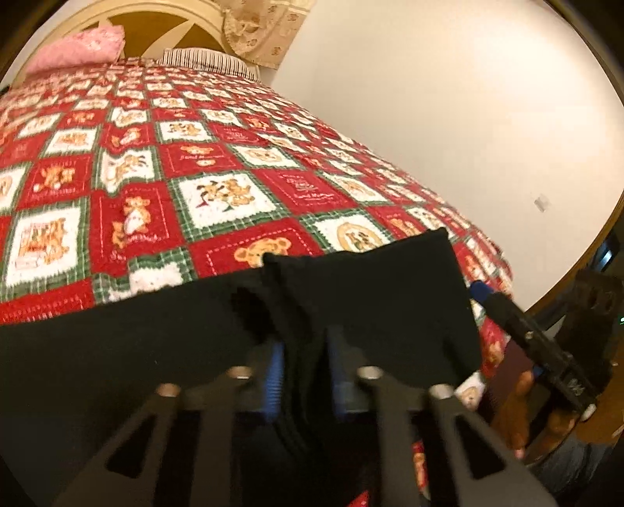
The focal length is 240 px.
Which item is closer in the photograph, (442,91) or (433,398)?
(433,398)

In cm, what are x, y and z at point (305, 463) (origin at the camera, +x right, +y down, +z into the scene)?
(0.0, 9.4, 8.5)

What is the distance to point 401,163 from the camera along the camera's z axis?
1255mm

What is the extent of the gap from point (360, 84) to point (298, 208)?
1695 millimetres

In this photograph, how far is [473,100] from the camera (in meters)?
0.814

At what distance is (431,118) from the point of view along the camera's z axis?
1033 millimetres

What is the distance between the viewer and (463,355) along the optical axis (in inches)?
5.84

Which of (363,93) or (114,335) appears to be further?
(363,93)

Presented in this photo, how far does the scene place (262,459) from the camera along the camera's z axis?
81mm

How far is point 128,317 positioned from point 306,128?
0.626 metres

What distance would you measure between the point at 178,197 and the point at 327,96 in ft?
6.163

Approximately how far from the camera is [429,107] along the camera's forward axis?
1018 mm

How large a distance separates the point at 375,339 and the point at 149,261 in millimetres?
150

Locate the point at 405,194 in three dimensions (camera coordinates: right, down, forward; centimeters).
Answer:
(18.9, -13.7, 40.8)

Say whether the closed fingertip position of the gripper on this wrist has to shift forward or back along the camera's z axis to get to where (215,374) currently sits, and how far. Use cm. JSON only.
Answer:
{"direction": "back", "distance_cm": 3.4}

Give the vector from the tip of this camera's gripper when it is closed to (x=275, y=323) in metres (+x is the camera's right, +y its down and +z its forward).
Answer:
(-0.014, -0.007, -0.018)

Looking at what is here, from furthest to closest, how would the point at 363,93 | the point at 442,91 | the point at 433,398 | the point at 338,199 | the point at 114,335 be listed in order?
the point at 363,93 > the point at 442,91 > the point at 338,199 > the point at 114,335 > the point at 433,398

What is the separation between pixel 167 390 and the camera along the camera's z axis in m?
0.062

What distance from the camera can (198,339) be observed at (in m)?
0.104

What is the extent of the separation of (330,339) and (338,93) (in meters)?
1.917

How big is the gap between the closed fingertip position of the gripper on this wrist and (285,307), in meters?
0.019

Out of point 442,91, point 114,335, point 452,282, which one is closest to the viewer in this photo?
point 114,335

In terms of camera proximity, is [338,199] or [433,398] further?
[338,199]

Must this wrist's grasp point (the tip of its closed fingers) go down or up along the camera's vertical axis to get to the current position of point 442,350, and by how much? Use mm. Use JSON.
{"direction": "down", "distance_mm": 27}

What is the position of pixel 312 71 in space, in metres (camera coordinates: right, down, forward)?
(0.061, -1.649, 1.519)

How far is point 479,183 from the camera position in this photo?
0.943 meters

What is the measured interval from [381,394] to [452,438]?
28mm
